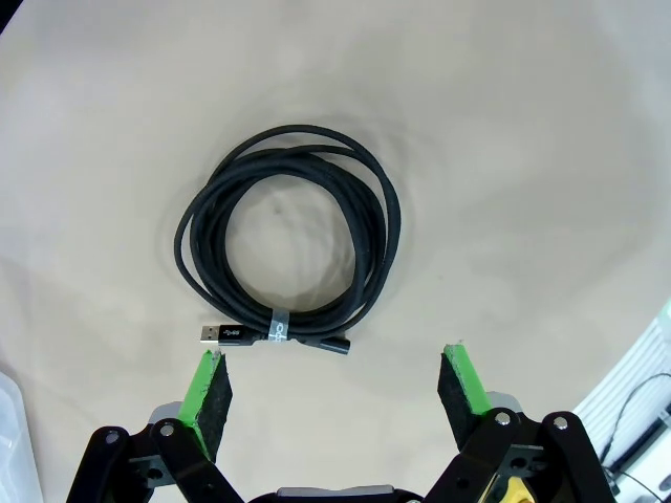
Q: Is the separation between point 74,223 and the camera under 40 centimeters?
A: Yes.
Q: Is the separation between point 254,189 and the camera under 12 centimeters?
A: No.
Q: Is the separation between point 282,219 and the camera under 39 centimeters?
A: Yes.
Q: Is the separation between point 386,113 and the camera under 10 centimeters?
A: No.
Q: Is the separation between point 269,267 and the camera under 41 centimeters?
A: Yes.
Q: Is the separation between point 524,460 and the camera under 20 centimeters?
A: Yes.
